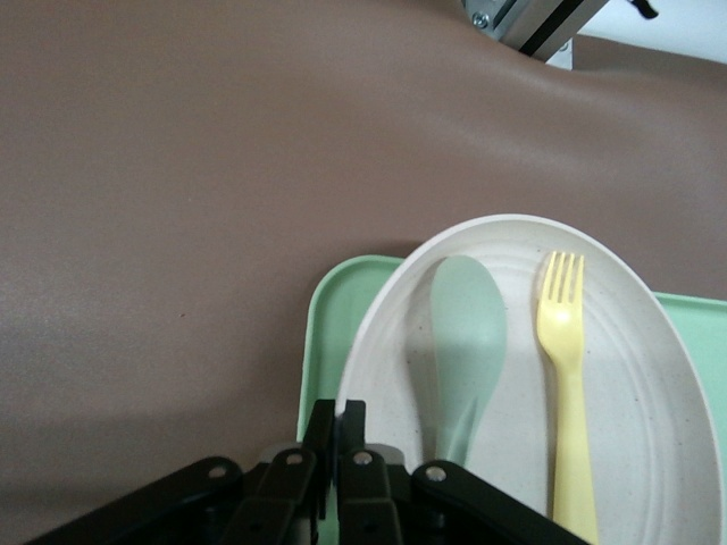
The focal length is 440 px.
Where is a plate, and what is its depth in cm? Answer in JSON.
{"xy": [657, 474], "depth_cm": 18.9}
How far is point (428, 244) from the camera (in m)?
0.168
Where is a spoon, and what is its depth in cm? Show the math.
Location: (468, 305)
Opposite edges: (466, 256), (472, 436)
Apparent size = √((472 - 466)² + (436 - 256)²) = 180 px
Real size ≈ 7.2 cm
Depth = focal length · real size / apparent size = 440 · 7.2 / 180 = 17.6 cm
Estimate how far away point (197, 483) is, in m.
0.105
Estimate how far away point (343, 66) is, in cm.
25.7
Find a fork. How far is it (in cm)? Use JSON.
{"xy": [559, 328], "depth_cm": 19.4}
